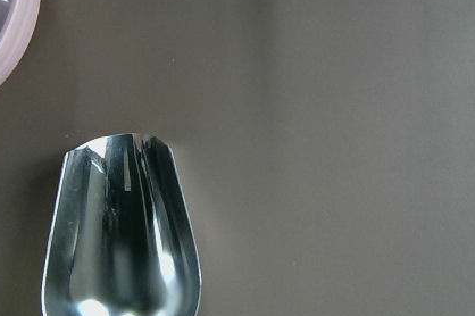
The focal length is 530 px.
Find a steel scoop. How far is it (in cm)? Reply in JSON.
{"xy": [122, 281], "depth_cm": 32.8}
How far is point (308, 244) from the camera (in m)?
0.352
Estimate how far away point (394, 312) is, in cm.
34.9
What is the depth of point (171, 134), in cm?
35.5
